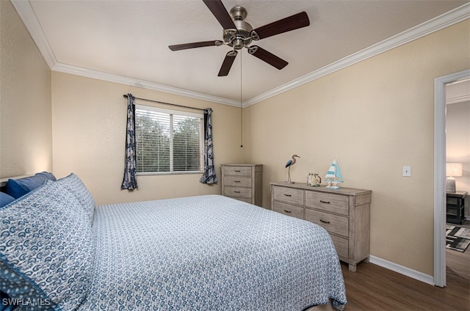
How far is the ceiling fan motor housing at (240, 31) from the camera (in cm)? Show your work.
Opposite edges: (237, 6), (237, 50)
Physical size ≈ 39.8 cm
Apparent size = 50 - 6 = 44 px
Focal length ≈ 200 px
Depth = focal length · physical size / apparent size = 200 · 39.8 / 44 = 180.9 cm
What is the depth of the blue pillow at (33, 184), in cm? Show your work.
Opposite edges: (5, 190), (56, 179)
Physical size ≈ 34.1 cm
Apparent size = √((56 - 5)² + (190 - 179)²) = 52 px
Depth = focal length · physical size / apparent size = 200 · 34.1 / 52 = 131.2 cm
